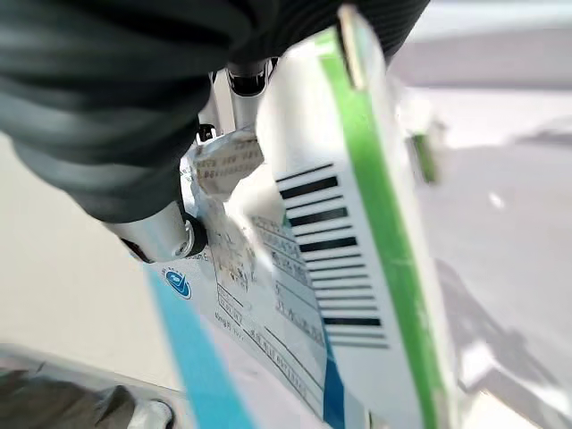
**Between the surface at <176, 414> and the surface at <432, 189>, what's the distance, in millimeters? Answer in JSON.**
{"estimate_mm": 1037}

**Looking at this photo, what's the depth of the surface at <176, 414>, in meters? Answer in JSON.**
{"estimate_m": 0.89}

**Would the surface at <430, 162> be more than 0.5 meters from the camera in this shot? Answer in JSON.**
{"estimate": false}

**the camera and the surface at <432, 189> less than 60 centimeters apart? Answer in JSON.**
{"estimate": true}

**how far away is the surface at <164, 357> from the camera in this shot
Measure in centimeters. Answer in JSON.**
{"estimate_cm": 66}

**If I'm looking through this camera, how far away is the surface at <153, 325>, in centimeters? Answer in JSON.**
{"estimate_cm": 61}

